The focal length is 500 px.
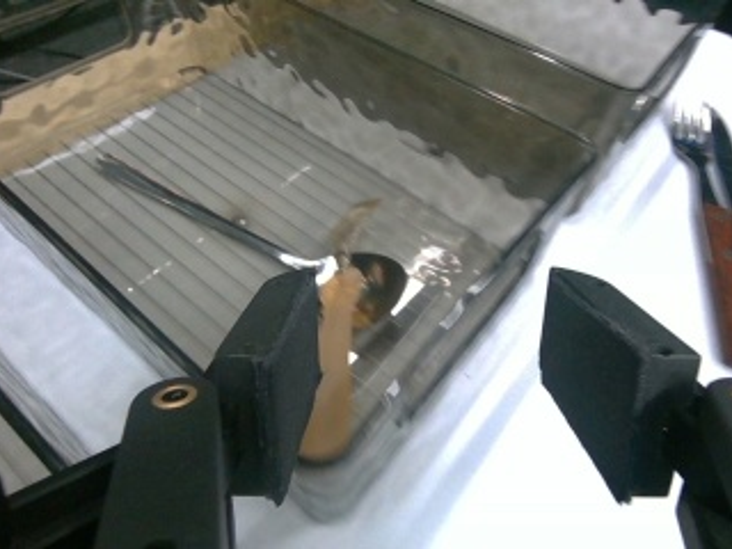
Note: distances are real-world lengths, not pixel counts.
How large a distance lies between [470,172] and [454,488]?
154 mm

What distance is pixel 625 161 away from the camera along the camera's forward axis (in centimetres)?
29.2

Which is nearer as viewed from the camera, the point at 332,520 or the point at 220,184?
the point at 332,520

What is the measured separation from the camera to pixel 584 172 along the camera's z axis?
0.172m

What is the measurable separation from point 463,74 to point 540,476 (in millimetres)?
180

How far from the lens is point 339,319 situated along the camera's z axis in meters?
0.217

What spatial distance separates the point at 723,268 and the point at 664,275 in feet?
0.087

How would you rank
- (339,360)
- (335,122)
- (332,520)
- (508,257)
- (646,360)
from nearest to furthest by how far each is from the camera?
(646,360) < (508,257) < (332,520) < (339,360) < (335,122)

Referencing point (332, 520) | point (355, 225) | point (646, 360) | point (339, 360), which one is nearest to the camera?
point (646, 360)

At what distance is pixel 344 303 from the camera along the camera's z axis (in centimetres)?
22.3

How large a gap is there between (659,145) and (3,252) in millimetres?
363

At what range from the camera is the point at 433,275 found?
9.32 inches

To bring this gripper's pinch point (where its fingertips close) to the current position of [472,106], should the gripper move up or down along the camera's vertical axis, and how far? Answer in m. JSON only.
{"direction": "up", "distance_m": 0.082}

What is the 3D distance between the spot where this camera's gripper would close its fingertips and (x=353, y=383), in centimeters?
9.8

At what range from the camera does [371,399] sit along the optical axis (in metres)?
0.200

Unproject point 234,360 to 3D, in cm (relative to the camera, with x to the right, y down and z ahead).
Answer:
(-1.8, 1.2, 7.0)

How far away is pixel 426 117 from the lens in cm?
23.9

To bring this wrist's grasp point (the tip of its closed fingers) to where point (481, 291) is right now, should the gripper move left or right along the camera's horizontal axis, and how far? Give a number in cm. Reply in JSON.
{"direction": "right", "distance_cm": 2.0}

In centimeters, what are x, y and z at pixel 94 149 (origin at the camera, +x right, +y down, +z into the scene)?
(-15.0, -6.9, 28.0)

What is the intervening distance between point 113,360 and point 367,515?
0.120 meters

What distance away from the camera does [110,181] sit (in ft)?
0.871

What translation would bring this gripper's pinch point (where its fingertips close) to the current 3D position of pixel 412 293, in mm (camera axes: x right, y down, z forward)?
(8, 2, 117)

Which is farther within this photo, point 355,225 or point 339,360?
point 355,225

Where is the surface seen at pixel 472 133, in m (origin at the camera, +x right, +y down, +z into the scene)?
(0.050, -0.066, 0.232)

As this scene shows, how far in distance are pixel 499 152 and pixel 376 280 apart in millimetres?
83

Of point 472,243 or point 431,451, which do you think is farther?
point 472,243

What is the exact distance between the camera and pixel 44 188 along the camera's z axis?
0.857 feet
